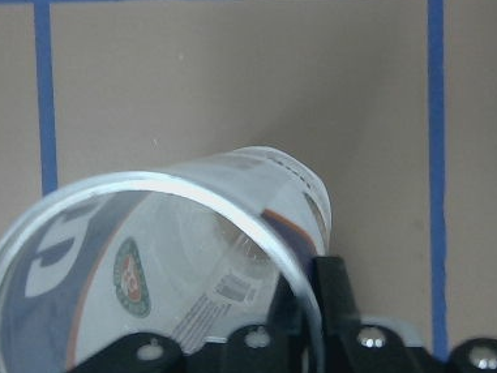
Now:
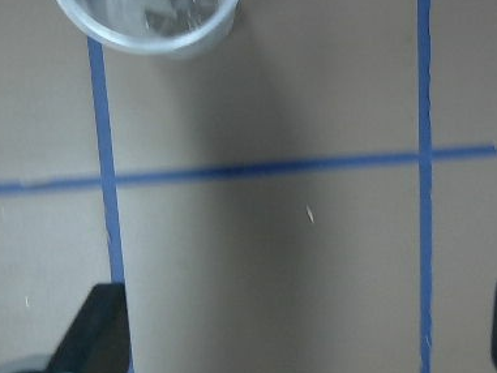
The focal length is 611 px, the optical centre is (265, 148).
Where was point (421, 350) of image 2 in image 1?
out of view
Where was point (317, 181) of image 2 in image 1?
out of view
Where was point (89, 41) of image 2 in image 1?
hidden
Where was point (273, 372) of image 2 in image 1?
out of view
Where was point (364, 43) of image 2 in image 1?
[365, 229]
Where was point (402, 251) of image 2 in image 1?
out of view
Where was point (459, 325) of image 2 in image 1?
out of view
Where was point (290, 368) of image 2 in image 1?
out of view
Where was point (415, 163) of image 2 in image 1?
out of view
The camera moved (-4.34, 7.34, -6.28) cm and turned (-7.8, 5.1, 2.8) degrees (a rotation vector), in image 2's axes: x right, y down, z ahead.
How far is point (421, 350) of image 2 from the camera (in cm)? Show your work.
Same point in image 1: out of view, so can't triangulate
Depth by eye ≈ 49.4 cm
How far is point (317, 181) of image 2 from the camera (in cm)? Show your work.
Same point in image 1: out of view, so can't triangulate
Depth by eye ≈ 46.4 cm
